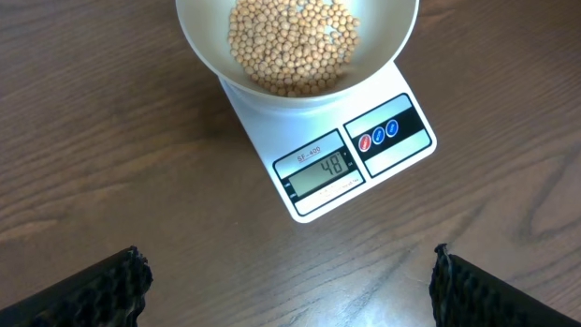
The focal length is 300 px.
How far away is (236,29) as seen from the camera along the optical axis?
0.26 metres

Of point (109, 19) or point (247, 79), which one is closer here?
point (247, 79)

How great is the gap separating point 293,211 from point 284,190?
0.064 feet

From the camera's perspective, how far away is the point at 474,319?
79 millimetres

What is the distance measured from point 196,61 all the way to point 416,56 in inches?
8.78

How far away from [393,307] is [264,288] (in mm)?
117

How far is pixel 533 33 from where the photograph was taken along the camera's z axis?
30.8cm

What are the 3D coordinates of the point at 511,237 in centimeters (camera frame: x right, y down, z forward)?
(20.4, 6.8, 27.7)

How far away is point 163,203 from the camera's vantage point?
286mm

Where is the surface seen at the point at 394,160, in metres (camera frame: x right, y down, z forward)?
(0.094, -0.003, 0.275)

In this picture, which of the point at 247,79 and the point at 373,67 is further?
the point at 247,79

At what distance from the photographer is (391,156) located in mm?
275

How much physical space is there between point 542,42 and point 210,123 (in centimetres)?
34.8

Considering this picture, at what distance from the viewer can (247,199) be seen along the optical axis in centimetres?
28.5

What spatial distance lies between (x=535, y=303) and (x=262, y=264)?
23.3 cm

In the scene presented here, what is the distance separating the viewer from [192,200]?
286 millimetres

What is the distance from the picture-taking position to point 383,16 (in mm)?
237

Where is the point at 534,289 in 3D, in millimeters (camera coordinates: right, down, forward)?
(220, 114, 269)

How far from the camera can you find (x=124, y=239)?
0.922 ft

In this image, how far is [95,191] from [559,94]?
464mm

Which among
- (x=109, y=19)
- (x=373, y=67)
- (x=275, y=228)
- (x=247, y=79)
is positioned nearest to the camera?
(x=373, y=67)

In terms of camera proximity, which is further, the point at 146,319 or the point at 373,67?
the point at 146,319

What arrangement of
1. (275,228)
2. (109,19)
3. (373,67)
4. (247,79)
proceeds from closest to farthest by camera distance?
(373,67) → (247,79) → (275,228) → (109,19)
